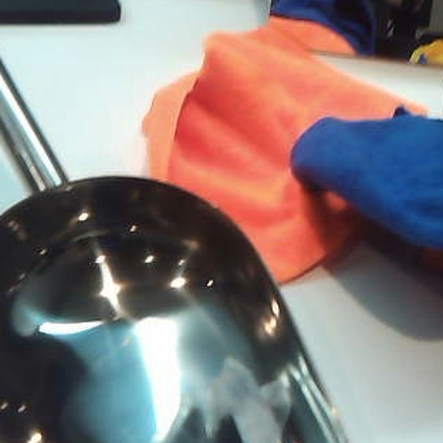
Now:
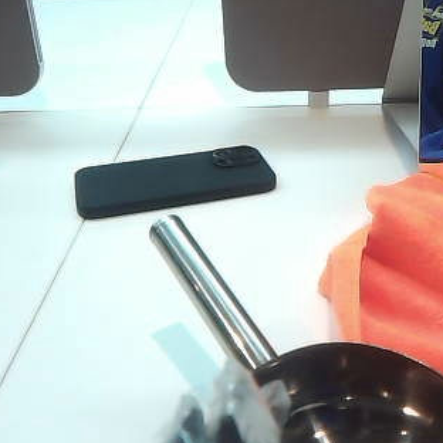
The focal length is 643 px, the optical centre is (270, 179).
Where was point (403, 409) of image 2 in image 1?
[184, 243]
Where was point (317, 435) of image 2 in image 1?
[98, 259]
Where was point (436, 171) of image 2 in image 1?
[289, 28]
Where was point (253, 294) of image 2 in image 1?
[73, 125]
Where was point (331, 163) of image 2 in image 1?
[184, 4]
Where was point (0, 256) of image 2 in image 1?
out of view
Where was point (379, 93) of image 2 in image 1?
out of view
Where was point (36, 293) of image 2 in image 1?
out of view
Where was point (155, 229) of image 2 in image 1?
out of view
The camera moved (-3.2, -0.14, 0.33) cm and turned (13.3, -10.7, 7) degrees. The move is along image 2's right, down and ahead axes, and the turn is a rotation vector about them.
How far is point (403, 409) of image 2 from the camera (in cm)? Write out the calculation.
Same point in image 1: (184, 243)
Lens distortion: small
Without the rotation = (184, 243) rotated by (-13.3, 10.7, -7) degrees = (322, 403)
Parallax in x = 322 - 403 = -81 px
Pixels from centre = 322 - 270 = 52 px
Depth = (focal length * move right - pixels from centre * move ahead) / parallax = (643 * (-3.2) - 52 * 0.33) / (-81) = (-2057.6 - 17.16) / (-81) = -2074.76 / (-81) = 25.6 cm
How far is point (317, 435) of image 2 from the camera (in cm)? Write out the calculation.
Same point in image 1: (98, 259)
Lens distortion: small
Without the rotation = (98, 259) rotated by (-13.3, 10.7, -7) degrees = (236, 427)
Parallax in x = 236 - 317 = -81 px
Pixels from centre = 236 - 270 = -34 px
Depth = (focal length * move right - pixels from centre * move ahead) / parallax = (643 * (-3.2) - (-34) * 0.33) / (-81) = (-2057.6 - (-11.22)) / (-81) = -2046.38 / (-81) = 25.3 cm
